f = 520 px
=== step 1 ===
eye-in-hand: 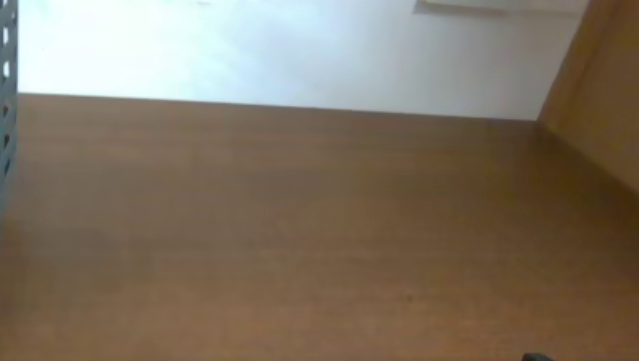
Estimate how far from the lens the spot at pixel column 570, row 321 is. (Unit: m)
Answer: about 0.406 m
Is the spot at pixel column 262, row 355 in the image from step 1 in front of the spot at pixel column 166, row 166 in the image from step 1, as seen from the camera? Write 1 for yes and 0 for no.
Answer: 1
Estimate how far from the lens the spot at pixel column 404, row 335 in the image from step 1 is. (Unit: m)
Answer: about 0.354 m
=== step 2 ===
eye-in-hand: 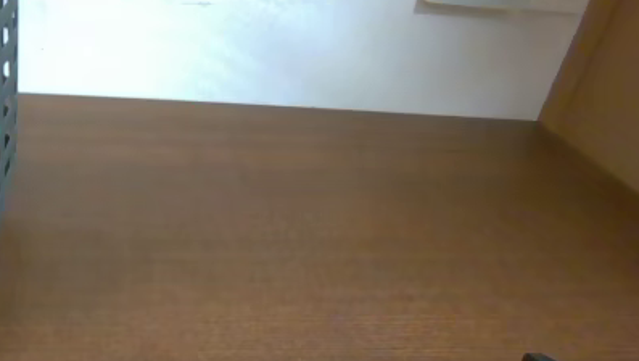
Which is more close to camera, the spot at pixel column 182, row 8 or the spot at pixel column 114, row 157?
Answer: the spot at pixel column 114, row 157
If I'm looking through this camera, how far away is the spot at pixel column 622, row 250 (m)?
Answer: about 0.511 m
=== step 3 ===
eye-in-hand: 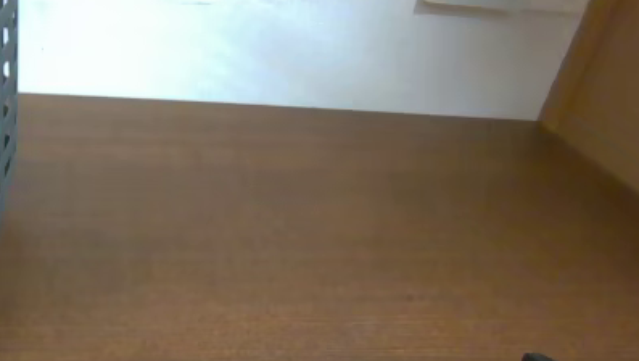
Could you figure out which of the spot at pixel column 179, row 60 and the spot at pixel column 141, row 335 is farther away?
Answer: the spot at pixel column 179, row 60
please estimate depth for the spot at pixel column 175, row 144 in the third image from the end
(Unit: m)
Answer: about 0.514 m
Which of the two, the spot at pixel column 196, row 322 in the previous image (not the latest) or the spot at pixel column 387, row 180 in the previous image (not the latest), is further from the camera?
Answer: the spot at pixel column 387, row 180 in the previous image (not the latest)
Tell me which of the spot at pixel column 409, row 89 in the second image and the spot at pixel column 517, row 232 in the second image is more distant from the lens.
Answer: the spot at pixel column 409, row 89 in the second image
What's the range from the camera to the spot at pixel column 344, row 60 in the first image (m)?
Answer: about 0.640 m
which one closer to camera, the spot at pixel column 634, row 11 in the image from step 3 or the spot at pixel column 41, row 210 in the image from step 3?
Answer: the spot at pixel column 41, row 210 in the image from step 3
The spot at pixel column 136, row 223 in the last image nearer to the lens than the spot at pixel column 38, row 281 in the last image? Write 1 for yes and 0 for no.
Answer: 0
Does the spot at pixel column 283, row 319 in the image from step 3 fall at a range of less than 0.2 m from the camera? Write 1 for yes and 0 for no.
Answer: 0
